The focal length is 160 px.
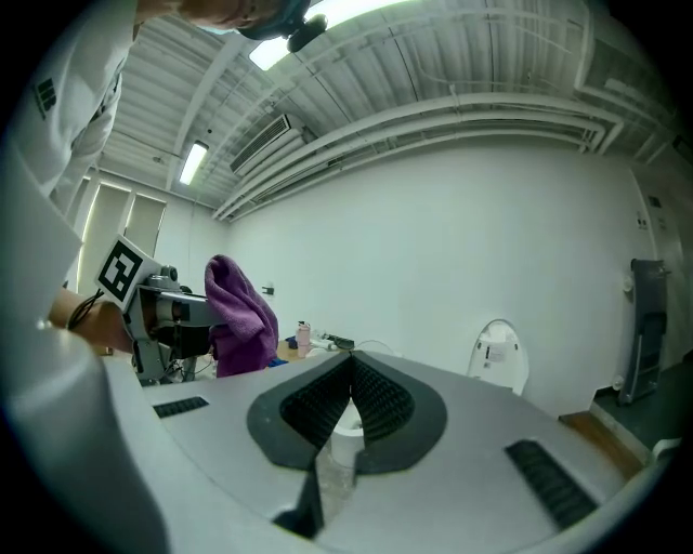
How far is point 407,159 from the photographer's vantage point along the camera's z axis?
1.353 metres

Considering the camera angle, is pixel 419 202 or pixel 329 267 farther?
pixel 329 267

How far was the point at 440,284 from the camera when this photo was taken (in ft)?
3.635

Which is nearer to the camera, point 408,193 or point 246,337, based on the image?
point 246,337

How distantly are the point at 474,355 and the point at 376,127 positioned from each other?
6.812 feet

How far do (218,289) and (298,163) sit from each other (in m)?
2.062

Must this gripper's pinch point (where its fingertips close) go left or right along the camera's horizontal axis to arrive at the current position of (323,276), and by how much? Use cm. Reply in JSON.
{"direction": "left", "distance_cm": 26.6}

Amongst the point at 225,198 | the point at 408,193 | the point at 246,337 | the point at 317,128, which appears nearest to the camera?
the point at 246,337

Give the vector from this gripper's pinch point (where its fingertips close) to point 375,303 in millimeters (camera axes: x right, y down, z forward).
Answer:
(223, 198, 1240)

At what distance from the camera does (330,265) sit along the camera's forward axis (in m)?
1.641

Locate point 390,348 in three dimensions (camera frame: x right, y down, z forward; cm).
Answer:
(32.7, 60.5, 121.8)

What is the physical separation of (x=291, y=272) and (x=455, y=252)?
172.8 centimetres

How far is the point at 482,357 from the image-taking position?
0.807m

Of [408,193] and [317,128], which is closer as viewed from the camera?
[408,193]

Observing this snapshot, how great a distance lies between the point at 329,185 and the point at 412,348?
6.295 feet

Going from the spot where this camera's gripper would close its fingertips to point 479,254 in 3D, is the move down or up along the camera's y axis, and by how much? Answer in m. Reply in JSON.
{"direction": "up", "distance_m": 0.189}

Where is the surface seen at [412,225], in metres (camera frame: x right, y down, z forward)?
(0.517, -0.399, 1.272)

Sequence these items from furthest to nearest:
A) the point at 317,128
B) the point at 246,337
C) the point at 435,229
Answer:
the point at 317,128
the point at 435,229
the point at 246,337

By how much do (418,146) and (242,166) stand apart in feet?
7.089

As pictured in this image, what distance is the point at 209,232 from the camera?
9.794 ft

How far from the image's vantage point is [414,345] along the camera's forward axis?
1.133m

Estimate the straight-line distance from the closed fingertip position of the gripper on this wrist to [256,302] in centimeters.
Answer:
15.2

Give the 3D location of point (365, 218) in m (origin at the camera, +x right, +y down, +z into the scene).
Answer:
(0.152, -0.534, 1.509)

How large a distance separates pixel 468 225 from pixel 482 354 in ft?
2.997

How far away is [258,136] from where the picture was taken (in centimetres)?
137.3

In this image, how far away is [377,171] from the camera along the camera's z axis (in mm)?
1510

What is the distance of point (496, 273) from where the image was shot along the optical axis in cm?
90.8
